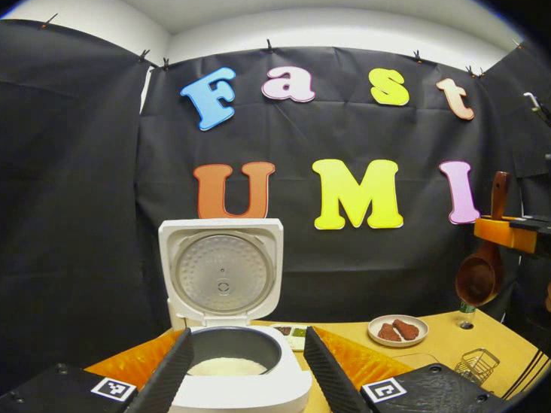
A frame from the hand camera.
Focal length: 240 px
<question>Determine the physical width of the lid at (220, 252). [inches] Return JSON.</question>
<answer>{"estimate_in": 8.7}</answer>
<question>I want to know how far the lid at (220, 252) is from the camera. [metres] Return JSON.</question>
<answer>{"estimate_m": 0.424}</answer>
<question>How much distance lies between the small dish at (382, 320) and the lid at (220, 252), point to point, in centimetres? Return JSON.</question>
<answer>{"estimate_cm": 59.2}</answer>
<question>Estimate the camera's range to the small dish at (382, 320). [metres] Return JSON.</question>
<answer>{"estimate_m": 0.650}</answer>
